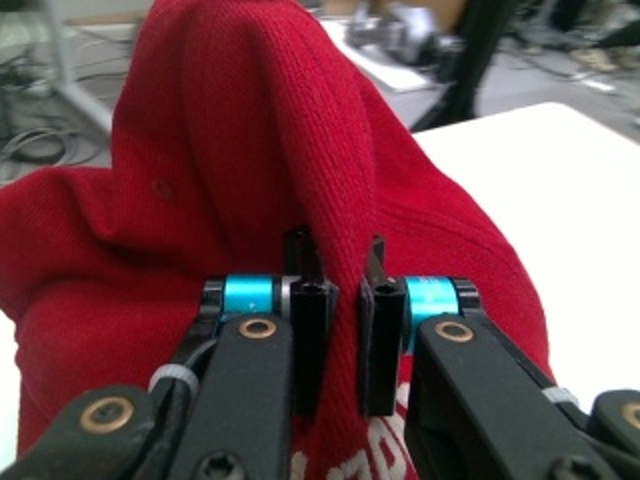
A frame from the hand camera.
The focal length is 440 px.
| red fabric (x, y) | column 265, row 171 |
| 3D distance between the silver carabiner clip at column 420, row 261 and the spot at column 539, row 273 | not in this picture |
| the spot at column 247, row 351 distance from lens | 66mm |
